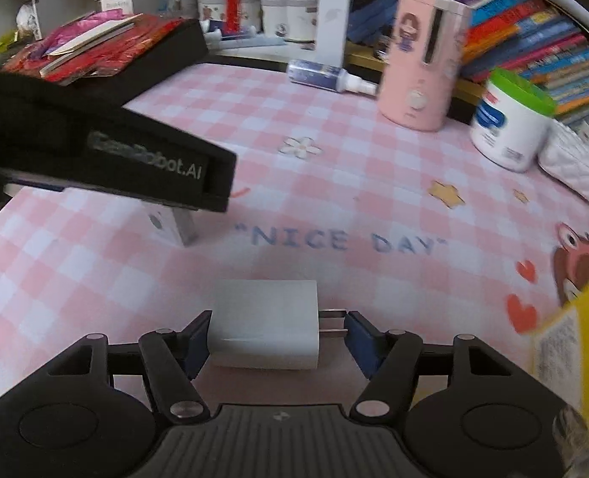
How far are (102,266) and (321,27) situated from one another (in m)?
0.39

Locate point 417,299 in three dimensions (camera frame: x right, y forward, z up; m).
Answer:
(0.080, 0.193, -0.039)

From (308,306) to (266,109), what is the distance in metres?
0.28

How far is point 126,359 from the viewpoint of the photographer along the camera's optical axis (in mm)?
79

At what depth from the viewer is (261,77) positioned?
40.3 centimetres

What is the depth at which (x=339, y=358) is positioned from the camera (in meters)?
0.17

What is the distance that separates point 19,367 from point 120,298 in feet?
0.30

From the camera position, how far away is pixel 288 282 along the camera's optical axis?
0.14 m

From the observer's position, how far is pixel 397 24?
0.28 meters

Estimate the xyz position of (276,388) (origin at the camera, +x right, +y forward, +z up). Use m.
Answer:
(-0.009, 0.152, -0.078)

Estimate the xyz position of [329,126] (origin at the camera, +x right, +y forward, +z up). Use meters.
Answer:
(0.038, 0.322, 0.119)

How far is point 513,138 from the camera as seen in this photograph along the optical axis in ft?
0.93

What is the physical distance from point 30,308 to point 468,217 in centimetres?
35.4

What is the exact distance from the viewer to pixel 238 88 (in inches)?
14.72

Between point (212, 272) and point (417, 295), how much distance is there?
13.3 centimetres

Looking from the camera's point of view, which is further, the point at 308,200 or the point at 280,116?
the point at 280,116

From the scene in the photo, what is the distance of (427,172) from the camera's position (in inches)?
11.26

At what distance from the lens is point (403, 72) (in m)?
0.30

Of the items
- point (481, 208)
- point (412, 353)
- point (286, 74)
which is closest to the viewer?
point (412, 353)

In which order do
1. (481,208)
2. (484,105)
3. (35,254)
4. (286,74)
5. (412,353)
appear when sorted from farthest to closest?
1. (286,74)
2. (484,105)
3. (481,208)
4. (35,254)
5. (412,353)

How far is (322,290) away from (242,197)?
9.8 centimetres

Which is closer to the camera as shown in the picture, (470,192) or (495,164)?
(470,192)

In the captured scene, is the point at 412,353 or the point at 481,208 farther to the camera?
the point at 481,208
